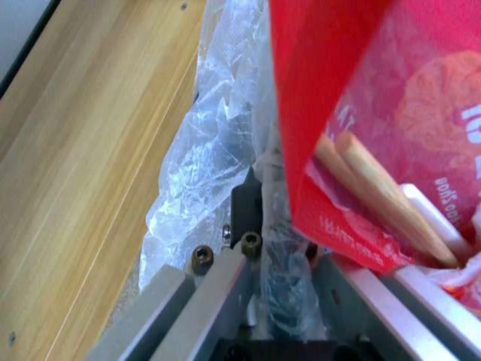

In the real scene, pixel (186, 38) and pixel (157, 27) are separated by 6.5 cm, point to point.
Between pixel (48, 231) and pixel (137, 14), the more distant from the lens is pixel (137, 14).
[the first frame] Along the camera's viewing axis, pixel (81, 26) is 48.7 cm out.
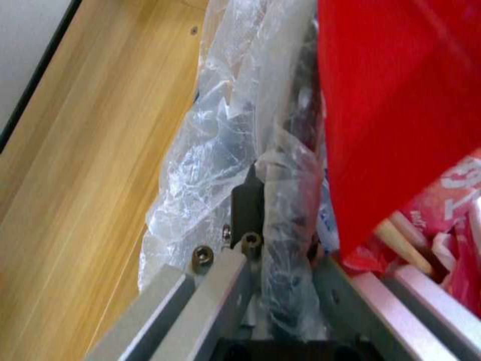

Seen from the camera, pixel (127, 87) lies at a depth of 42.0 cm.
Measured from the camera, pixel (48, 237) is 39.2 cm away.
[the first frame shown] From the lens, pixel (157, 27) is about 44.0 cm away.
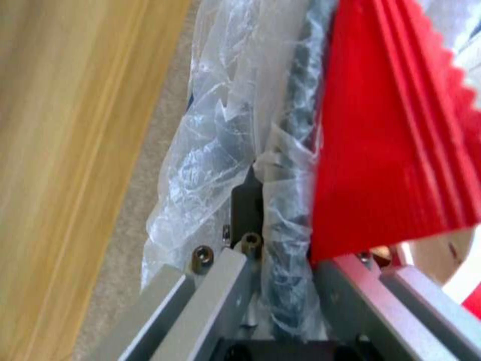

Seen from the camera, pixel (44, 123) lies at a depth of 34.0 cm.
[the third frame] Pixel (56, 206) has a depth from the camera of 33.6 cm.
